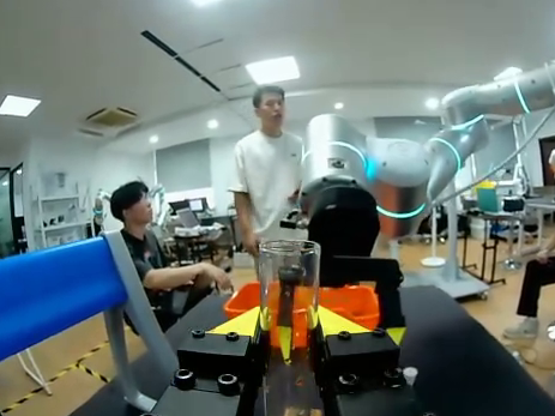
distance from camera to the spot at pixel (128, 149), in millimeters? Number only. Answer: 4953
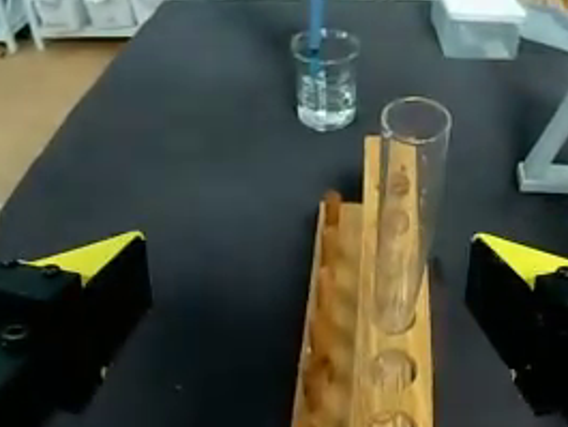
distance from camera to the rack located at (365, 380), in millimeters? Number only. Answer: 194
